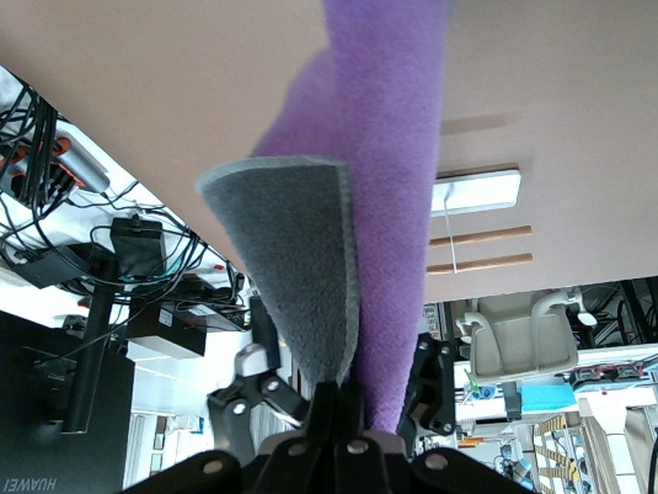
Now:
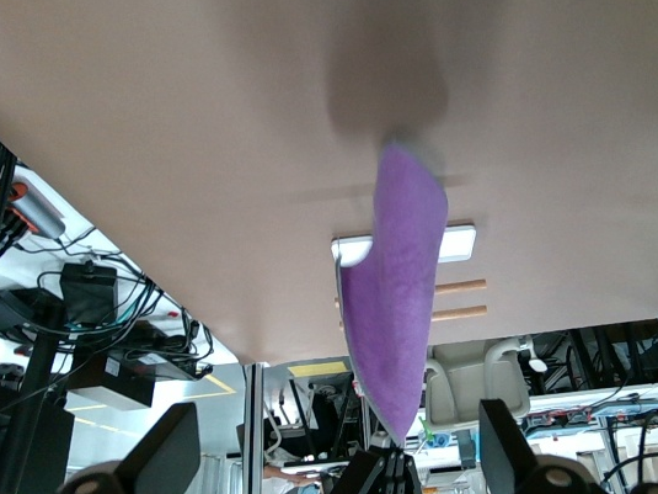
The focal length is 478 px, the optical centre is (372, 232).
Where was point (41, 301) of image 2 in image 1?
[95, 255]
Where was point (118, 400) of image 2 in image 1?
[174, 349]
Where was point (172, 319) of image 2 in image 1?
[218, 272]
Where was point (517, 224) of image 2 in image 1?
[565, 167]
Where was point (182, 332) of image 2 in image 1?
[228, 284]
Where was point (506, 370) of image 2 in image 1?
[553, 323]
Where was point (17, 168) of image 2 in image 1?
[59, 122]
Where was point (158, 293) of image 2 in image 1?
[202, 246]
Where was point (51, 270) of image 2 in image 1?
[101, 224]
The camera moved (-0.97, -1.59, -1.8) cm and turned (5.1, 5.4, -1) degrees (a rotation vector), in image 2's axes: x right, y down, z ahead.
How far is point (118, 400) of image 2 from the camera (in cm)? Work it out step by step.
Match in image 1: (174, 349)
Lens distortion: small
Corrected for the turn = (174, 349) rotated by (-5.1, -5.4, 1) degrees = (110, 398)
Parallax in x = 110 - 118 = -8 px, too small to triangulate
Depth ≈ 122.6 cm
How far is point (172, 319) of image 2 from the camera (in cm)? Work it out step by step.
Match in image 1: (218, 272)
Lens distortion: small
Corrected for the turn = (218, 272) rotated by (-5.1, -5.4, 1) degrees = (163, 314)
Parallax in x = 163 - 172 = -9 px, too small to triangulate
Depth ≈ 103.2 cm
